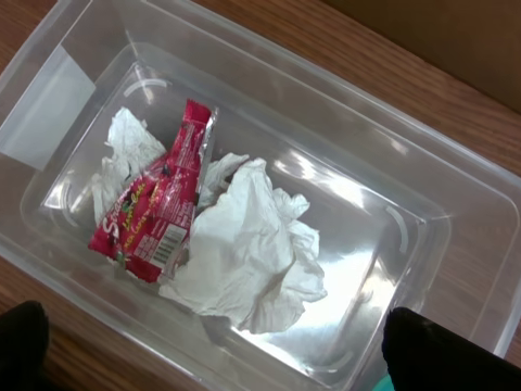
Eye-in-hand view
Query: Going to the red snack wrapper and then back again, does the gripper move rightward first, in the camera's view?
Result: no
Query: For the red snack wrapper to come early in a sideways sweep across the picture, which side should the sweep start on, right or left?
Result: left
